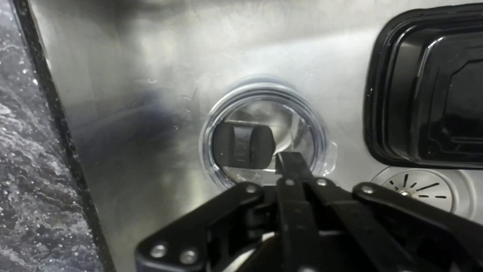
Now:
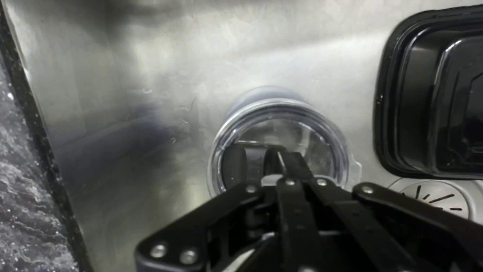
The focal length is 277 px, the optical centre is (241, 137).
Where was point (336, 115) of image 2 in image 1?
[329, 106]
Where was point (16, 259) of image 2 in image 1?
[38, 225]
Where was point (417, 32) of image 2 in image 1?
[405, 29]
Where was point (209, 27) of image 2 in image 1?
[210, 22]
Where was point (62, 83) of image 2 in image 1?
[78, 72]
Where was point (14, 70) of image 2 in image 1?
[38, 59]
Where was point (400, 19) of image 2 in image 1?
[390, 17]
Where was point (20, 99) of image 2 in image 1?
[43, 85]
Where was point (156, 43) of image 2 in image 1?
[161, 36]
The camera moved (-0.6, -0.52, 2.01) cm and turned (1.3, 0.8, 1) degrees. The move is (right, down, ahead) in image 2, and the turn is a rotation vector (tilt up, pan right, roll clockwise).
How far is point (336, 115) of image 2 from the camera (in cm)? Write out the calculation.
Match in image 1: (329, 106)
Lens distortion: small
Without the rotation = (329, 106) rotated by (-1.3, -0.8, -1) degrees = (324, 111)
Parallax in x = 324 − 336 = -12 px
Pixels from centre = 324 − 241 = 83 px
Depth = (focal length × move right − pixels from centre × move ahead) ÷ parallax = (277 × (-0.6) − 83 × 2.01) ÷ (-12) = (-166.2 − 166.83) ÷ (-12) = -333.03 ÷ (-12) = 27.8 cm
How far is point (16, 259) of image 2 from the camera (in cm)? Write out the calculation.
Match in image 1: (38, 225)
Lens distortion: small
Without the rotation = (38, 225) rotated by (-1.3, -0.8, -1) degrees = (32, 237)
Parallax in y = 237 − 259 = -22 px
Pixels from centre = 237 − 137 = 100 px
Depth = (focal length × move down − pixels from centre × move ahead) ÷ parallax = (277 × (-0.52) − 100 × 2.01) ÷ (-22) = (-144.04 − 201) ÷ (-22) = -345.04 ÷ (-22) = 15.7 cm
